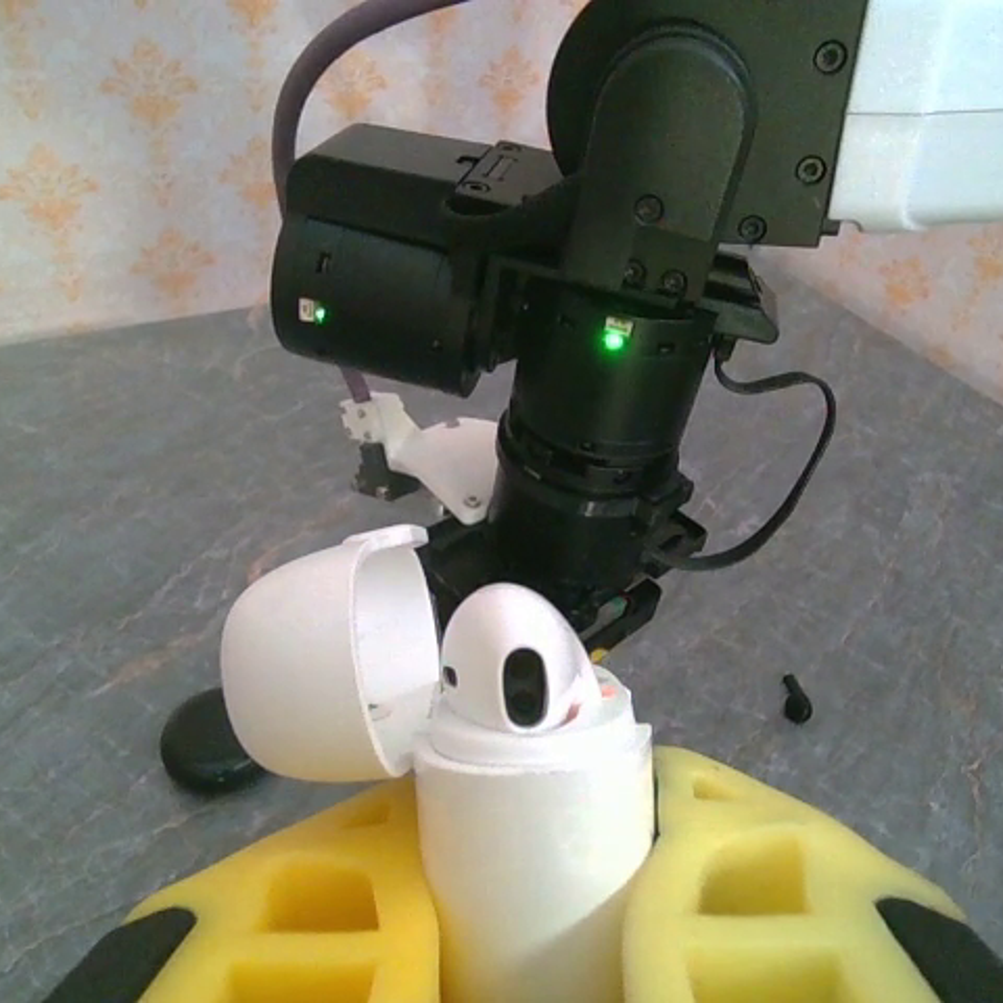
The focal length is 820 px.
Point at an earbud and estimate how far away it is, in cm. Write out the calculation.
Position in the image: (519, 673)
Edges: (441, 659), (588, 659)
Span in pixels = 588 - 441 = 147 px
Real span ≈ 1.3 cm
Depth = focal length × real span / span in pixels = 820 × 1.3 / 147 = 7.3 cm
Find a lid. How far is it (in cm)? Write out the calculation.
Position in the image: (329, 648)
Edges: (319, 552), (342, 779)
Span in pixels = √((342 - 319)² + (779 - 552)²) = 228 px
Real span ≈ 1.9 cm
Depth = focal length × real span / span in pixels = 820 × 1.9 / 228 = 6.8 cm
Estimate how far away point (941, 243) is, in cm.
79.1
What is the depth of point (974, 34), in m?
0.165
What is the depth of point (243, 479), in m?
0.499
